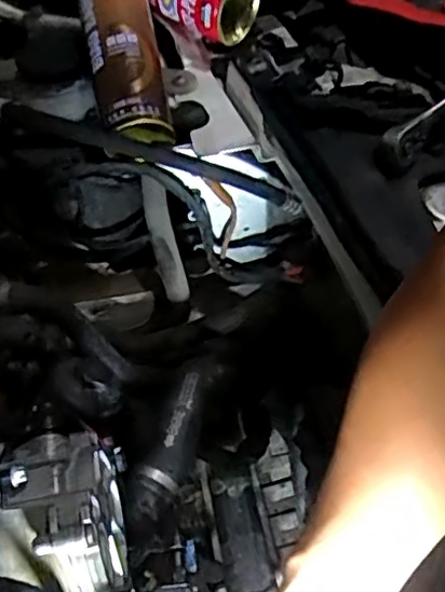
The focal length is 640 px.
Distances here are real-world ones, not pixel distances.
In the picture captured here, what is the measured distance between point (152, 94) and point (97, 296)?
279 mm

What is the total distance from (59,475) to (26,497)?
0.073ft

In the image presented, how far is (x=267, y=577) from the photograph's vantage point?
85.7cm

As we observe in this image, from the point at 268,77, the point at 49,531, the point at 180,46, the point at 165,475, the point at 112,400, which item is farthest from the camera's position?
the point at 180,46

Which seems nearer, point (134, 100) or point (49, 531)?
point (49, 531)

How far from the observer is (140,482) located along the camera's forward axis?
0.534 meters

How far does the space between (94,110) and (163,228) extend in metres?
0.133

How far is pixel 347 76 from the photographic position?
68.4 centimetres

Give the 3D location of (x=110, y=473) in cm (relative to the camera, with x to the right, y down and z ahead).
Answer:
(-7.7, 12.4, 43.4)

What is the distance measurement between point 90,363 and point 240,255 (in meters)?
0.293

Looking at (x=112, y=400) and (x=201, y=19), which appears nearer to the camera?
(x=112, y=400)

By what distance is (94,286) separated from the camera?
787mm

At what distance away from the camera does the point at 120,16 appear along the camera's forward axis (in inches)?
23.96

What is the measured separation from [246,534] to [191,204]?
19.34 inches

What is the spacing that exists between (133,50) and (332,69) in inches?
8.35

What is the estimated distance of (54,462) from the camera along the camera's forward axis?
36.8 cm

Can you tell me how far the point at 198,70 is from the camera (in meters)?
0.667

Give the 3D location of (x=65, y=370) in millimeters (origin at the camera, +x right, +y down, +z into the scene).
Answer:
(-119, 57, 483)

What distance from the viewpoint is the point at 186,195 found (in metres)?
0.652

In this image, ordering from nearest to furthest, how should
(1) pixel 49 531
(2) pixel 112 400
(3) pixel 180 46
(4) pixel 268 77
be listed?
(1) pixel 49 531 → (2) pixel 112 400 → (4) pixel 268 77 → (3) pixel 180 46

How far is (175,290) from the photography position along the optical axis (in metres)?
0.717

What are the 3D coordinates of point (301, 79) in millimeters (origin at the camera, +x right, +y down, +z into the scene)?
(76, -205, 647)

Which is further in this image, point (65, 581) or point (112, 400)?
point (112, 400)
